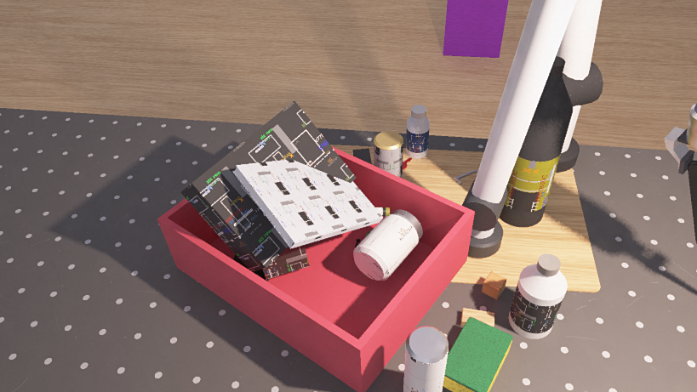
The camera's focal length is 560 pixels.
[request] Could you work out the distance between the can located at <425, 366> and the sponge located at <476, 360> (centimeters)? Round it.
[reply] approximately 13 cm
[request] Could you work out the distance between the bottle located at <539, 153> and pixel <230, 292> (centimeters)? Round it.
[reply] approximately 53 cm
[request] Could you work out the distance between the block located at <494, 285> and pixel <225, 200> (centimeters)? Round it.
[reply] approximately 44 cm
[request] Could you work out the distance between pixel <527, 27> and pixel <50, 123> (centimeters)? Round it.
[reply] approximately 110 cm
[request] Could you work out the distance between pixel <412, 156> and pixel <345, 299> (centimeters)? Round it.
[reply] approximately 38 cm
[request] How far does the block located at <494, 285> lie from the point of view of this shot (centimeters)? Round it.
[reply] approximately 88 cm
[request] depth of the can located at <425, 366>
In centimeters, please. Round it.
[reply] approximately 68 cm
